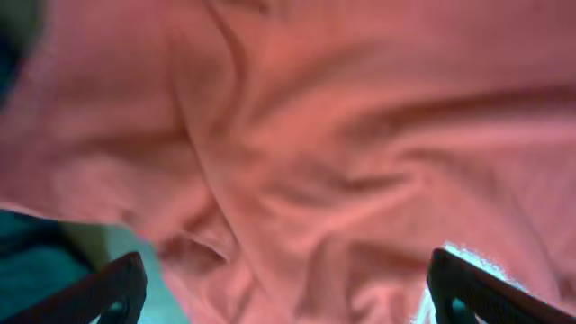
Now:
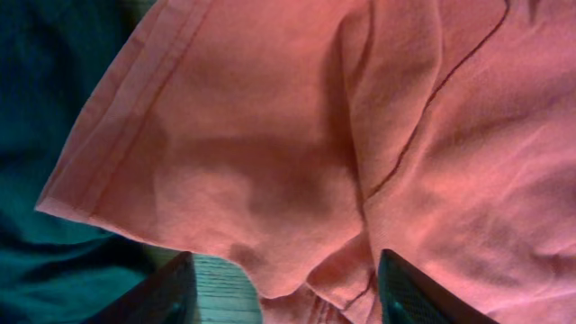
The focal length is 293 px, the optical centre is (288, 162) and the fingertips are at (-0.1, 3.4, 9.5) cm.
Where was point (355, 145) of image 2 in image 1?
[186, 127]
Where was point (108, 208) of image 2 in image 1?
[20, 196]
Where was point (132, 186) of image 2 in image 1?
[36, 178]
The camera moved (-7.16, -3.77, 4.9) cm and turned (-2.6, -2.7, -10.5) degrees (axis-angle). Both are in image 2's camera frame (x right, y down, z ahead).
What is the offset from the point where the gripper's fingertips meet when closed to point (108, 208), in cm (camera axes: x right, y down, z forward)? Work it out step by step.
Match in image 1: (20, 196)
Lens distortion: small
With the camera's turn undone = (20, 196) rotated by (2.6, 2.7, 10.5) degrees = (44, 135)
Parallax in y = 135 − 208 = -73 px
Pixels from centre = 135 − 162 = -27 px
Depth = (focal length × move down − pixels from centre × move ahead) ÷ parallax = (293 × (-3.77) − (-27) × 4.9) ÷ (-73) = (-1104.61 − (-132.3)) ÷ (-73) = -972.31 ÷ (-73) = 13.3 cm
Right of the camera = (x − centre x) × depth ÷ focal length = (108 − 288) × 13.3 ÷ 293 = -8.2 cm
Down from the camera = (y − centre y) × depth ÷ focal length = (208 − 162) × 13.3 ÷ 293 = 2.1 cm
Offset = (right, down, depth) − fingertips = (-8.2, 2.1, 13.3) − (-0.1, 3.4, 9.5) = (-8.1, -1.3, 3.8) cm
Would the fingertips close on that exact spot? no
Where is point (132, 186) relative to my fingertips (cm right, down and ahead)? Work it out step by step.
Match in image 1: (36, 178)
Lens distortion: small
With the camera's turn undone = (36, 178) rotated by (2.6, 2.7, 10.5) degrees = (61, 121)
Parallax in x = 61 − 132 = -71 px
Pixels from centre = 61 − 288 = -227 px
Depth = (focal length × move right − pixels from centre × move ahead) ÷ parallax = (293 × (-7.16) − (-227) × 4.9) ÷ (-71) = (-2097.88 − (-1112.3)) ÷ (-71) = -985.58 ÷ (-71) = 13.9 cm
Right of the camera = (x − centre x) × depth ÷ focal length = (132 − 288) × 13.9 ÷ 293 = -7.4 cm
Down from the camera = (y − centre y) × depth ÷ focal length = (186 − 162) × 13.9 ÷ 293 = 1.1 cm
Offset = (right, down, depth) − fingertips = (-7.4, 1.1, 13.9) − (-0.1, 3.4, 9.5) = (-7.3, -2.3, 4.4) cm
Would the fingertips close on that exact spot? no
